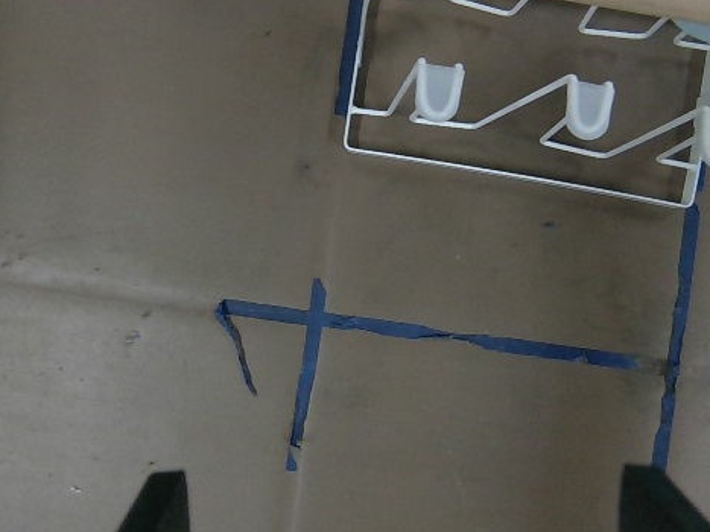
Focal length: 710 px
[request] Distance of point (323, 403) from the lens? I need it in cm.
[reply] 47.1 centimeters
[request] Report the depth value at point (313, 382). I need it in cm.
[reply] 47.0 centimeters
[request] Find the distance between point (405, 196) and the camera. I need it in cm.
[reply] 46.4 centimeters
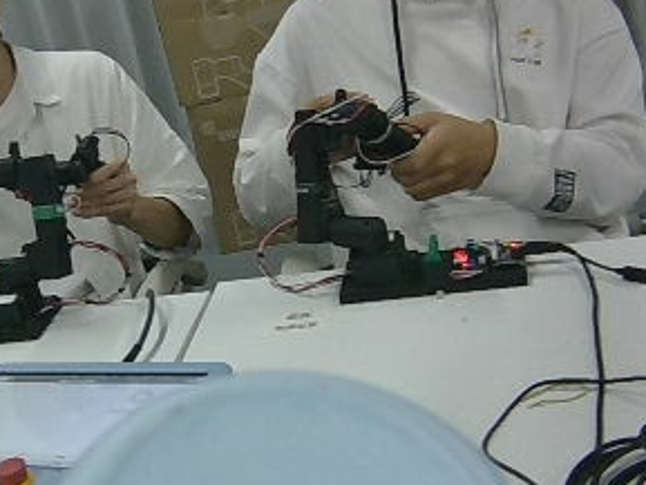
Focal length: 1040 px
[request] Distance of point (137, 253) from the lens? I need it in cm.
[reply] 157.8 centimeters
[request] Report the depth value at point (97, 320). I need it in cm.
[reply] 121.0 centimeters
[request] Find the distance between point (70, 340) and the camera. I need it in cm.
[reply] 117.4 centimeters
